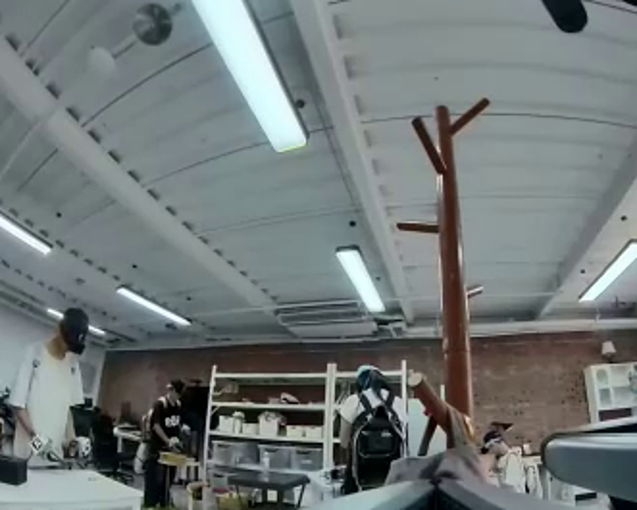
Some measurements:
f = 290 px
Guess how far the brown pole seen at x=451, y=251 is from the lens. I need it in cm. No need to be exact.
35 centimetres
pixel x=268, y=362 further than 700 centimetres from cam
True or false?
false
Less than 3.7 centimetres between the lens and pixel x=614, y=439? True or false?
false
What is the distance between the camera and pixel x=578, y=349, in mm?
2993 millimetres
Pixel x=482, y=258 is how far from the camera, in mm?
2761 millimetres
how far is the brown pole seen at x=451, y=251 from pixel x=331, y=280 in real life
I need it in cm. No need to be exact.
334 centimetres
